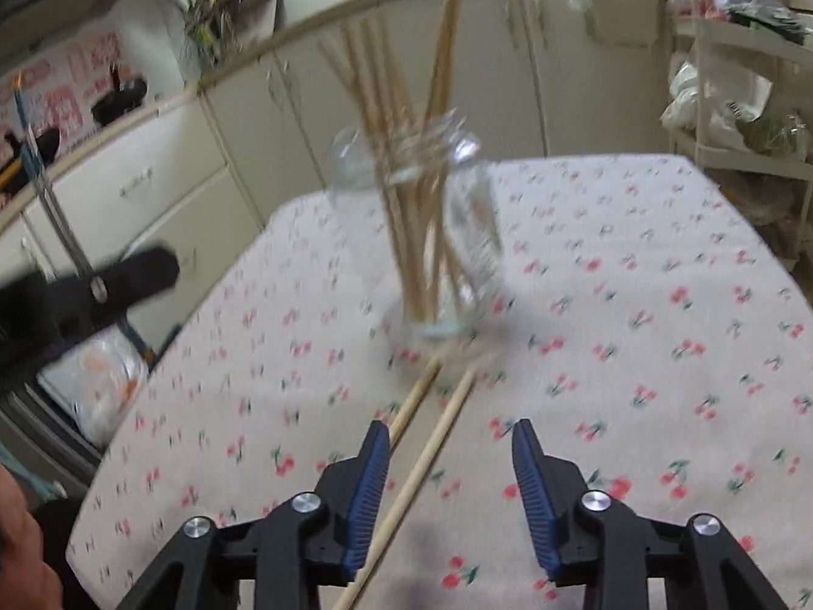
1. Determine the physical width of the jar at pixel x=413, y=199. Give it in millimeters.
76 millimeters.
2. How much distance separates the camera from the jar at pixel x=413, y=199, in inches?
6.3 inches.
